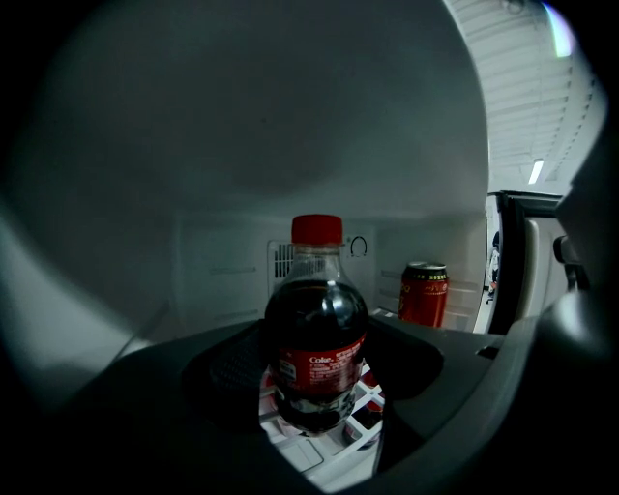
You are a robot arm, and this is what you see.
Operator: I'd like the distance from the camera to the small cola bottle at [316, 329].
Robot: 8.5 centimetres
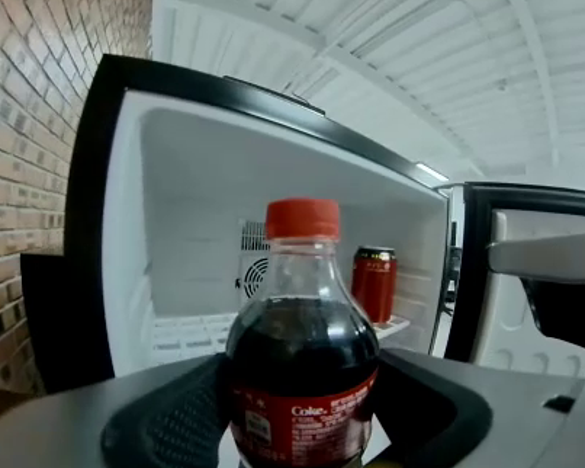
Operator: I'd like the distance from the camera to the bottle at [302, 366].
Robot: 7.7 centimetres
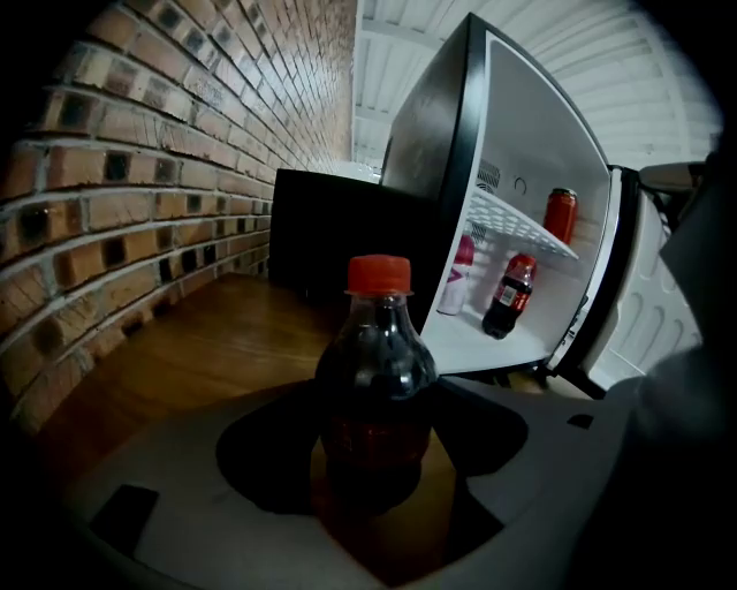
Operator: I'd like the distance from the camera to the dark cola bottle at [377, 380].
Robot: 8.3 centimetres
